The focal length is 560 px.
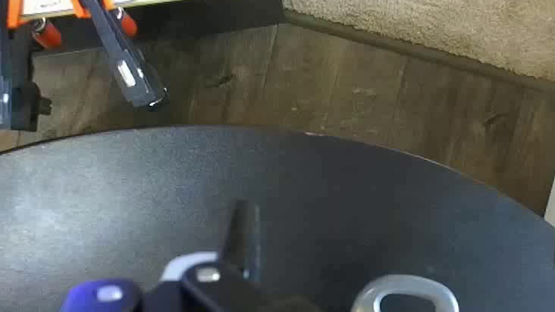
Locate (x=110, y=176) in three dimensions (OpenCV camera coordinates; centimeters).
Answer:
(-13.0, 1.6, 44.1)

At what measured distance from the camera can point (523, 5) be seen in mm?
1245

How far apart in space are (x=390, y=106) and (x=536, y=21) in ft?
1.296

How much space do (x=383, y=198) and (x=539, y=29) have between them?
993 millimetres

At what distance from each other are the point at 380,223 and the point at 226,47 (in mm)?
786

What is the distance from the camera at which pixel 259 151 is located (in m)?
0.454

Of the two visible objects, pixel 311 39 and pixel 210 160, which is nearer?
pixel 210 160

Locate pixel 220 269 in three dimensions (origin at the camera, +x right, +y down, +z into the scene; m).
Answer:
(-0.012, 0.024, 0.117)

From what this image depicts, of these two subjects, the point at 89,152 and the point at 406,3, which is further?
the point at 406,3

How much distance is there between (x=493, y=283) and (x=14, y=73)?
16.66 inches

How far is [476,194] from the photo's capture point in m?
0.469

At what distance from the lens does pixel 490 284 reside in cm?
47.8

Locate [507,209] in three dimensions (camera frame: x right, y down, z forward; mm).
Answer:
(198, 46, 468)

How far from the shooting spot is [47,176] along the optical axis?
0.435m

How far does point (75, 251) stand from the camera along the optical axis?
0.441 metres

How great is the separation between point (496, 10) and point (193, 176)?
3.376ft

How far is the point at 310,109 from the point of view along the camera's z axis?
3.976 ft

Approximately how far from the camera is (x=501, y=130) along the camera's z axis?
1.269 metres

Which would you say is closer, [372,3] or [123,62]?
[123,62]

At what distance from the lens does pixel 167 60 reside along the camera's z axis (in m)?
1.165

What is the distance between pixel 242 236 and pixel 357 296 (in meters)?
0.360
